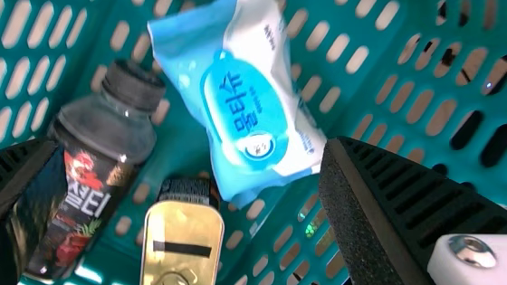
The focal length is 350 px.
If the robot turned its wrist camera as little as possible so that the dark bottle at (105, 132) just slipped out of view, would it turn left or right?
right
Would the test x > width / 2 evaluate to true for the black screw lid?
no
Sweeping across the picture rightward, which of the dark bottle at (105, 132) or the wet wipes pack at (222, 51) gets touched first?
the dark bottle
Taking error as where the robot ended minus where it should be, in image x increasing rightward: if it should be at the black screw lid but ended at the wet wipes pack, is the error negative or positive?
positive
